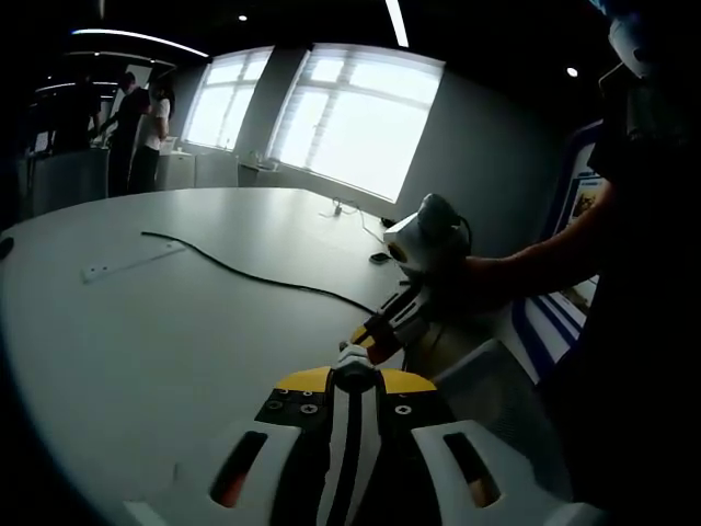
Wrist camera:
range to pixel <196, 178> = 136 cm
range to pixel <248, 145> = 268 cm
range to pixel <220, 258> = 51 cm
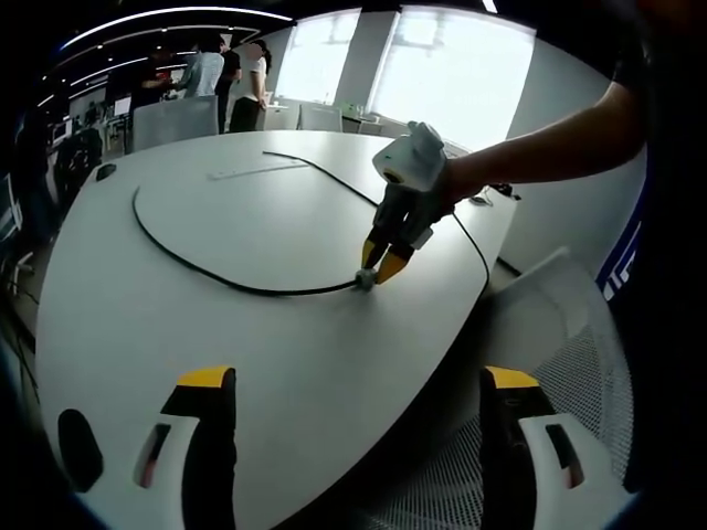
range to pixel <242, 257> = 29 cm
range to pixel <250, 94> = 183 cm
range to pixel <545, 282> = 29 cm
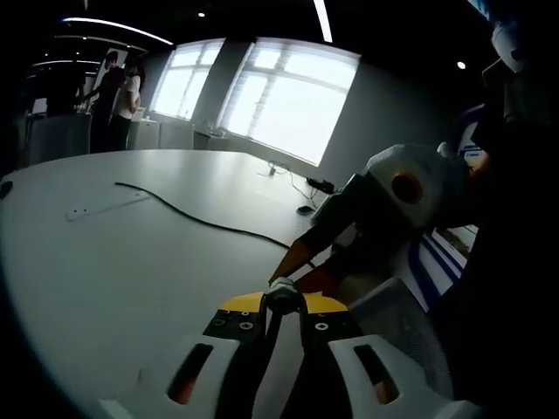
range to pixel <216, 61> = 238 cm
range to pixel <158, 188> = 55 cm
range to pixel <403, 127> = 172 cm
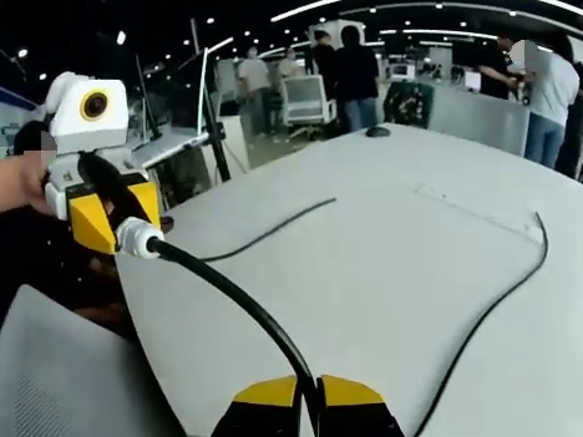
range to pixel <241, 214> = 55 cm
range to pixel <310, 140> = 357 cm
range to pixel <351, 272> = 35 cm
